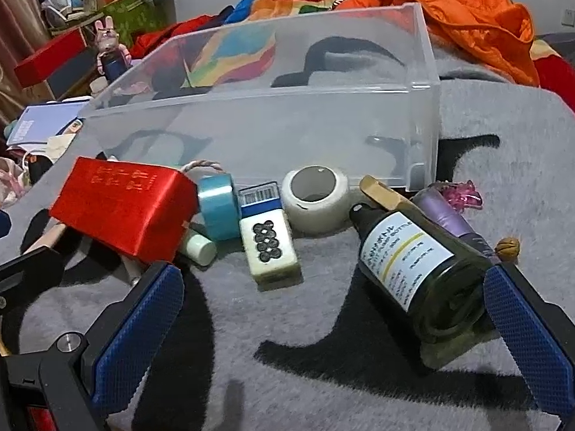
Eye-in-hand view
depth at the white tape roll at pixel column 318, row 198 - 208 mm
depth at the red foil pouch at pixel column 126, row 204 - 185 mm
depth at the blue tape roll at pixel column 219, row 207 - 190 mm
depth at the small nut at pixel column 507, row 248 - 170 mm
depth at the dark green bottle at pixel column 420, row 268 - 126 mm
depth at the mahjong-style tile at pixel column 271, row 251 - 177 mm
